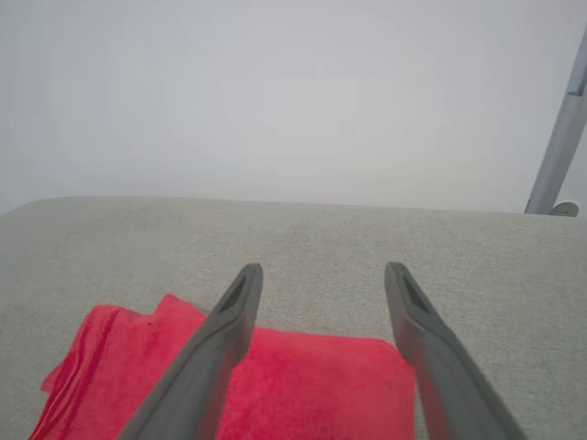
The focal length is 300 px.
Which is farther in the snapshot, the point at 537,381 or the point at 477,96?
the point at 477,96

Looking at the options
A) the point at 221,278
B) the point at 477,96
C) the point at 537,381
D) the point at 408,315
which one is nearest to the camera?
the point at 408,315

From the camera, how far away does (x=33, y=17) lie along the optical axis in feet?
1.78

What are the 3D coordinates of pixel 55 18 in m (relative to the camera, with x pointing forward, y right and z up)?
(0.537, -0.423, 0.358)

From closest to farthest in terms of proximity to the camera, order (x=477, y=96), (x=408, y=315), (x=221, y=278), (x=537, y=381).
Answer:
(x=408, y=315), (x=537, y=381), (x=221, y=278), (x=477, y=96)

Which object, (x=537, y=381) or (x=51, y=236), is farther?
(x=51, y=236)

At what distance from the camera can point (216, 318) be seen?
0.08 meters

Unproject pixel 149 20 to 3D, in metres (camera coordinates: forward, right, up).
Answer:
(0.503, -0.238, 0.331)

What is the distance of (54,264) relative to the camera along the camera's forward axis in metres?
0.39

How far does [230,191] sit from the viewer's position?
677mm

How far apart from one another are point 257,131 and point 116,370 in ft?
1.53

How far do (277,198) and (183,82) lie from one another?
281 millimetres

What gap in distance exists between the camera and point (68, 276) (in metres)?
0.37

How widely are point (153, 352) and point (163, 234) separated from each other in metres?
0.23

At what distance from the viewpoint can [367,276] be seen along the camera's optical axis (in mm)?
290

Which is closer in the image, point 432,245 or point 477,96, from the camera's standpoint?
point 432,245

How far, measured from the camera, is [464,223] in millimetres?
347

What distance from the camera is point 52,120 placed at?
68.3 centimetres

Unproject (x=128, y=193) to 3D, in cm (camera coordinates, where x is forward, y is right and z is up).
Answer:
(75.6, -40.0, 6.5)

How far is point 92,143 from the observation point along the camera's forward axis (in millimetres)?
695

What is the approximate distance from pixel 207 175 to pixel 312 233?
386 millimetres

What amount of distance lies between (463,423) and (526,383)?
0.20 meters

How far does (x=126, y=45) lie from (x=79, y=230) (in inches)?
13.05
